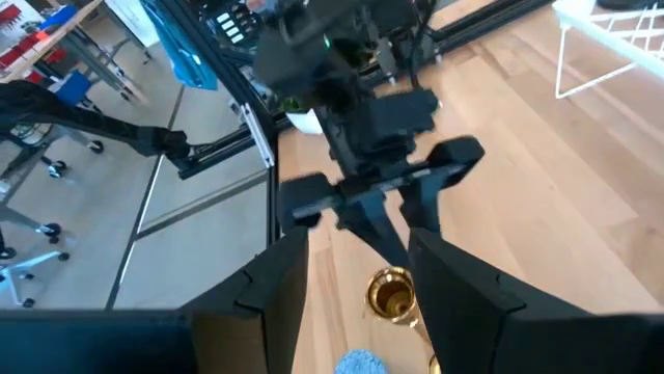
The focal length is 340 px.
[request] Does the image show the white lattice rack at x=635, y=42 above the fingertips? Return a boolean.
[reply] true
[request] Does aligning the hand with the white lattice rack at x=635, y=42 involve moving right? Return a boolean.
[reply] true
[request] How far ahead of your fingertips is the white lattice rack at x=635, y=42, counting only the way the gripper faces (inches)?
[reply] 11.6 in
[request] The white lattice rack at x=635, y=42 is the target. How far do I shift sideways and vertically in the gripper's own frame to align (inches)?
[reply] right: 12.4 in, up: 2.9 in
